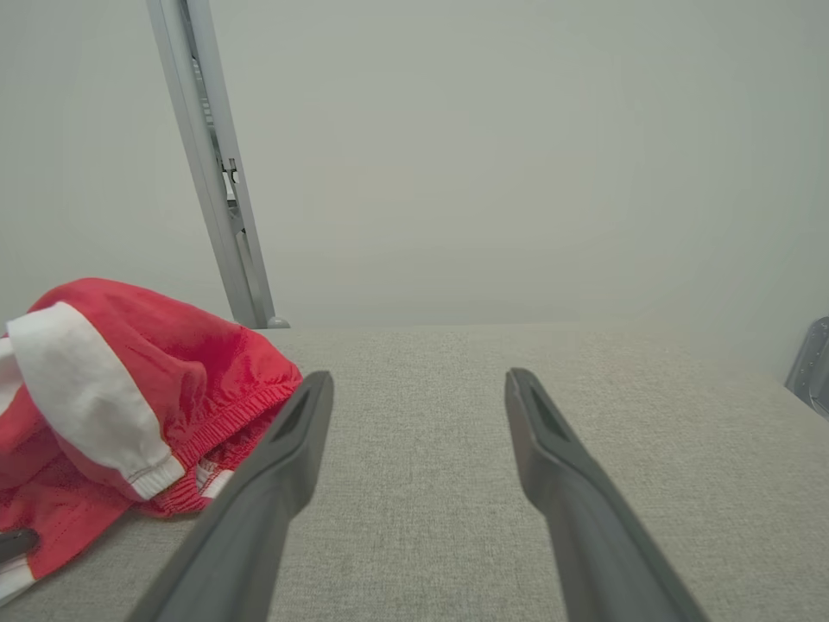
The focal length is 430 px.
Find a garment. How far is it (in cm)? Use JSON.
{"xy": [112, 407], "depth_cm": 18.2}
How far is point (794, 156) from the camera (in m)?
0.578
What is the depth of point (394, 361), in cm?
36.5
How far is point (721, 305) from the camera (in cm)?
68.4
